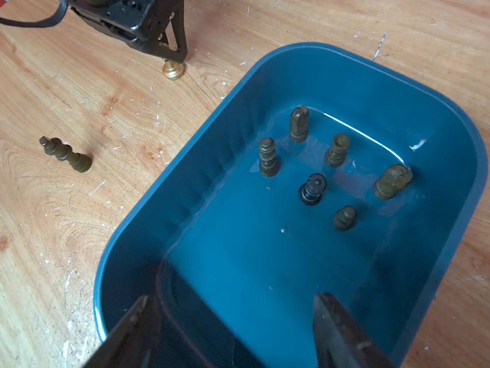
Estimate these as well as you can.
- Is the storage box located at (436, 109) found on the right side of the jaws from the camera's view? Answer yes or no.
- yes
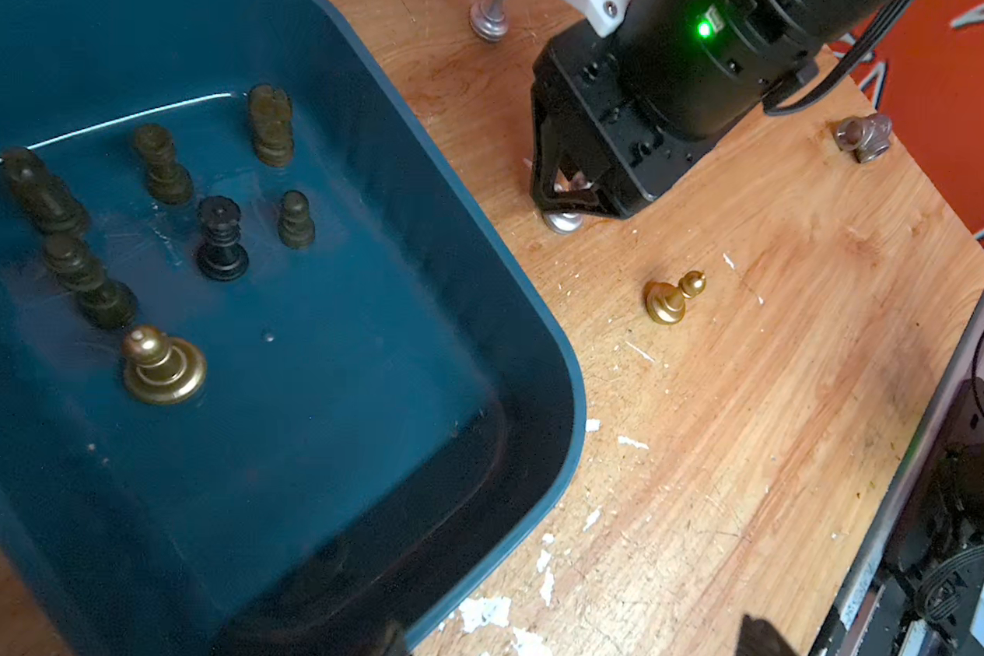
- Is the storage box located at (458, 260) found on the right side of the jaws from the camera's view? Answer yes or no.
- no
